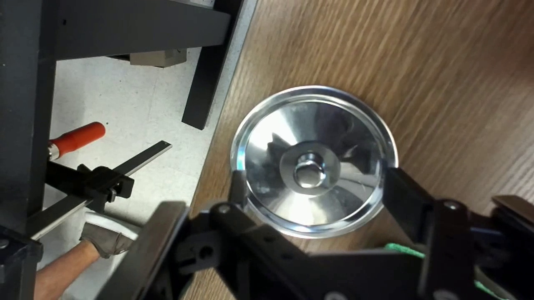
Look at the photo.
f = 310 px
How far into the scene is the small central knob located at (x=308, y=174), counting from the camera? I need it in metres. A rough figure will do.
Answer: 0.18 metres
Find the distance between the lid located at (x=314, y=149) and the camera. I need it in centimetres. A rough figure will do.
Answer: 18 centimetres
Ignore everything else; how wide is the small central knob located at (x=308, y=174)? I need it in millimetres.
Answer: 17 millimetres
